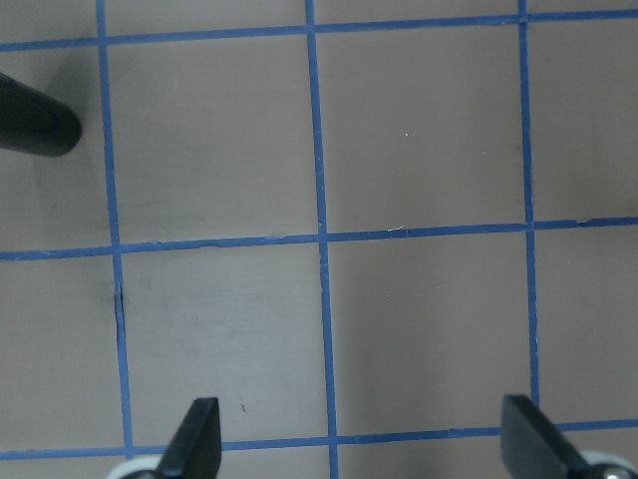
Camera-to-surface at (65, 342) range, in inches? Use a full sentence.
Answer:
The surface at (65, 342) lies at roughly 21.2 inches from the camera.
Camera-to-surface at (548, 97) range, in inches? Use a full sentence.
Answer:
The surface at (548, 97) lies at roughly 20.9 inches from the camera.
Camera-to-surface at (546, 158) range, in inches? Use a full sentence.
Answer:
The surface at (546, 158) lies at roughly 21.0 inches from the camera.
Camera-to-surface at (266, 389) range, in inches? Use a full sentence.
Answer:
The surface at (266, 389) lies at roughly 21.3 inches from the camera.
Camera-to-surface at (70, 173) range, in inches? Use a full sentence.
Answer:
The surface at (70, 173) lies at roughly 21.0 inches from the camera.
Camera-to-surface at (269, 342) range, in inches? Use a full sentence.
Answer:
The surface at (269, 342) lies at roughly 21.2 inches from the camera.
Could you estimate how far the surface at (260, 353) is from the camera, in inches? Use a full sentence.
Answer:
The z-distance from the camera to the surface at (260, 353) is 21.3 inches.
